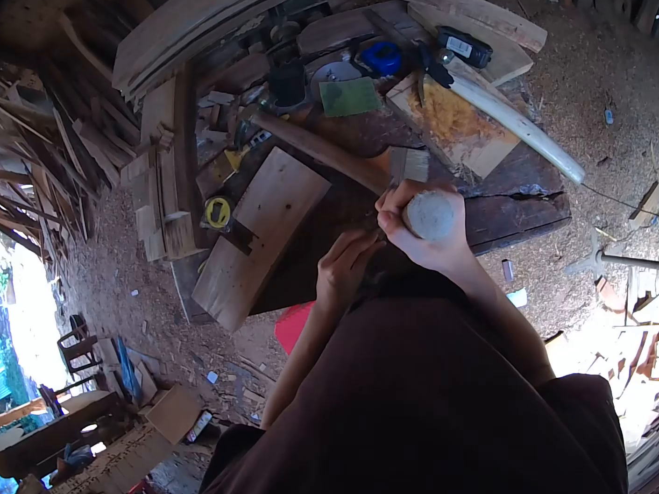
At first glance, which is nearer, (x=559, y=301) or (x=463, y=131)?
(x=463, y=131)

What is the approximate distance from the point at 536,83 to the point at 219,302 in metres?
1.72

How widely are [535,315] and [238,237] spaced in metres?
1.42

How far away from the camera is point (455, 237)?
0.767 feet

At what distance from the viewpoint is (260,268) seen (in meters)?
0.48

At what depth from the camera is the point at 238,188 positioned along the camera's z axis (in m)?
0.52

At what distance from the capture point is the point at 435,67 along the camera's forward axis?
35.8 centimetres

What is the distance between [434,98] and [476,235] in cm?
23.7

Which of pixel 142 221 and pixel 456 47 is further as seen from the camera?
pixel 142 221

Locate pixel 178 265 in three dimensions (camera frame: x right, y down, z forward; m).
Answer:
(-0.333, 0.038, 0.564)

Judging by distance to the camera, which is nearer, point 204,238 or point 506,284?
point 204,238

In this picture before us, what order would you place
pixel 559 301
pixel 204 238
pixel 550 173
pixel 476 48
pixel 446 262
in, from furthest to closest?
pixel 559 301, pixel 204 238, pixel 550 173, pixel 476 48, pixel 446 262

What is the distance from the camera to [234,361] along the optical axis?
1.54 meters

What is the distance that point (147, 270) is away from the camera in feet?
5.42

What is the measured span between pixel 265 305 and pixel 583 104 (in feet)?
6.20

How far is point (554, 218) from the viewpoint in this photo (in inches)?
15.27

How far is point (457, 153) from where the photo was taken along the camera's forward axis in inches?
15.52

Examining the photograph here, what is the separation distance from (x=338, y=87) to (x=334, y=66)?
0.07 m

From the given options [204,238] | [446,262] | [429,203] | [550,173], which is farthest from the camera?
[204,238]

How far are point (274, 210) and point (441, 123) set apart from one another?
0.30 m

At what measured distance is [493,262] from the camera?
121.6 centimetres

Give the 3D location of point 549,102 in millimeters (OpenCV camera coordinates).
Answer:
(1165, -812, 1063)

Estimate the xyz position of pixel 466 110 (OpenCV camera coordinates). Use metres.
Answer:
(0.216, -0.225, 0.386)
